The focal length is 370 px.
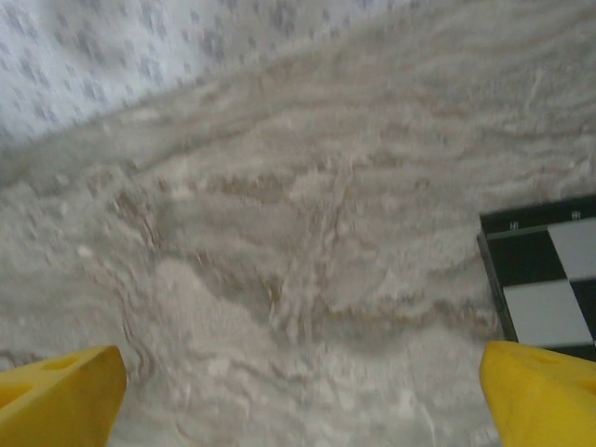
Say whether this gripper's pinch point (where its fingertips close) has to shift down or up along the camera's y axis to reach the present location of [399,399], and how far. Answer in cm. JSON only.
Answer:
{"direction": "down", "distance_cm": 10.1}

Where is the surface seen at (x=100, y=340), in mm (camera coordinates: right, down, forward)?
(-226, 133, 407)

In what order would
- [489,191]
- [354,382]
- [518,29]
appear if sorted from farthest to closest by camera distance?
[518,29] > [489,191] > [354,382]

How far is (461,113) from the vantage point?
37.8 cm

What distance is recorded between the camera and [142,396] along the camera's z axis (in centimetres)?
35.7

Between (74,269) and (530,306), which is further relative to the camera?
(74,269)

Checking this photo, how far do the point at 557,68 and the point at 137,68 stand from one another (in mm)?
568

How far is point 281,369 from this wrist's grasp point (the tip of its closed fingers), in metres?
0.247

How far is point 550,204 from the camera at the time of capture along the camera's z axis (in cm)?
26.6

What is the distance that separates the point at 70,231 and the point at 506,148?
559 mm

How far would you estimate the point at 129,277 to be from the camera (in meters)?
0.435

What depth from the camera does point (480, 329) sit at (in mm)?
281

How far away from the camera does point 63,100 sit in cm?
62.5

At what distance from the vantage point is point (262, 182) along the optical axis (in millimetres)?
431

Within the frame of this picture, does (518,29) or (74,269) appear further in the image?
(74,269)

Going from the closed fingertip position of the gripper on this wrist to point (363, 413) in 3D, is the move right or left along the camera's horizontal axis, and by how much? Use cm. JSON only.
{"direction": "right", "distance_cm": 4.9}

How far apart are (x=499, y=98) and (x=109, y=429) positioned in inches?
16.45

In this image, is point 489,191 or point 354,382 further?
point 489,191

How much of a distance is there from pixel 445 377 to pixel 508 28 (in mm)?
385

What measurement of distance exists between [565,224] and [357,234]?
0.167 meters

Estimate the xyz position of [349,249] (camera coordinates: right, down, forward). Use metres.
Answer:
(0.048, 0.025, 0.352)

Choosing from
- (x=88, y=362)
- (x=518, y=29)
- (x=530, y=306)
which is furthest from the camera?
(x=518, y=29)

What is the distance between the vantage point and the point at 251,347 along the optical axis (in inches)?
13.41

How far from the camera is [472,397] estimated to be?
0.263 m

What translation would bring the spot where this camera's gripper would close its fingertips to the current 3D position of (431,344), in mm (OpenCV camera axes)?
(104, 61, 195)

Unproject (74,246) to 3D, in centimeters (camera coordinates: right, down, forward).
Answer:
(-31.0, 3.2, 49.8)

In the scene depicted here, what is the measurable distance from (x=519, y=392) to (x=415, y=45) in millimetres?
459
